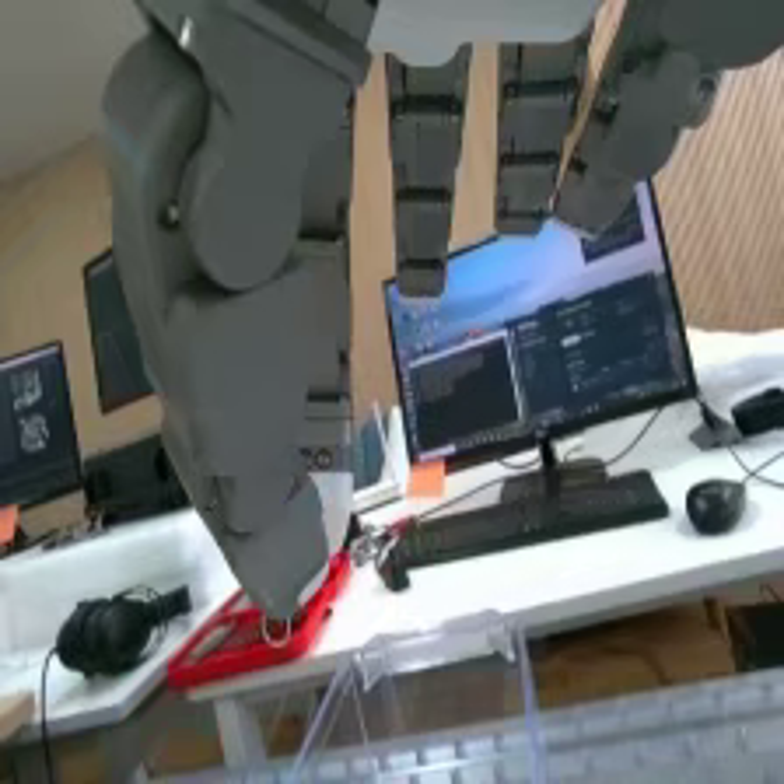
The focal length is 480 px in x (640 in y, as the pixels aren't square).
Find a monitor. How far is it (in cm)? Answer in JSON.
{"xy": [554, 334], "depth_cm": 90.8}
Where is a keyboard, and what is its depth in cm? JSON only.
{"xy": [617, 502], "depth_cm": 71.8}
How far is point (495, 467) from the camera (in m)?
1.215
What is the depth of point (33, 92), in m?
2.552
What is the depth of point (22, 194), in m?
2.827
